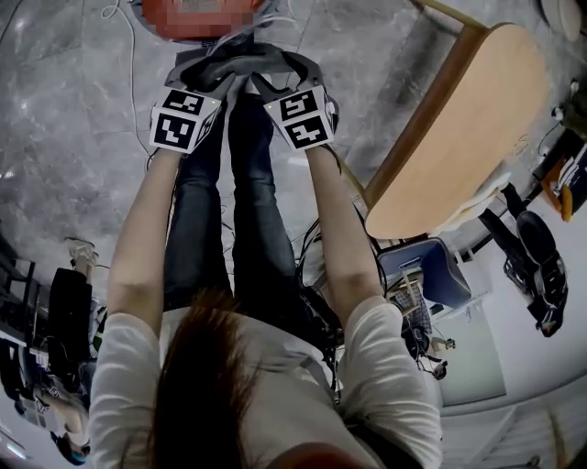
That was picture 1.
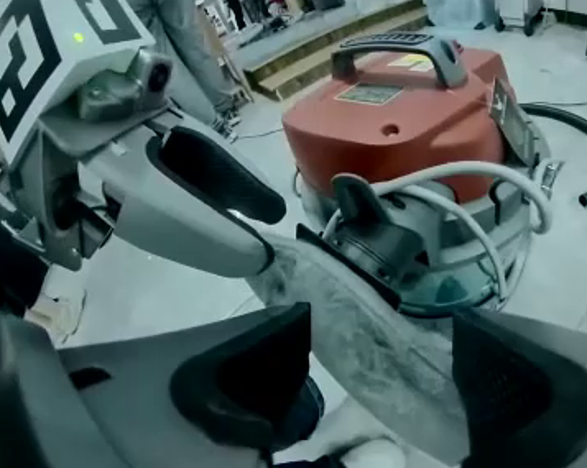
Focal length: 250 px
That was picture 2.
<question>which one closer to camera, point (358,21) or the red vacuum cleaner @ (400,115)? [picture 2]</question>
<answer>Between point (358,21) and the red vacuum cleaner @ (400,115), the one more in the foreground is the red vacuum cleaner @ (400,115).</answer>
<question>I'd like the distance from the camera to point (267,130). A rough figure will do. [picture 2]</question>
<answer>Looking through the camera, point (267,130) is about 1338 mm away.</answer>
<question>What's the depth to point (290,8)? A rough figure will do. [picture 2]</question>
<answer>Point (290,8) sits 3126 mm from the camera.</answer>
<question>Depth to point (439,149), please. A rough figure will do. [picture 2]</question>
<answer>Point (439,149) is at a depth of 136 mm.</answer>
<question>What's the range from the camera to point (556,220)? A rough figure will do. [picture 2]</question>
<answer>Measured from the camera, point (556,220) is 365 mm away.</answer>
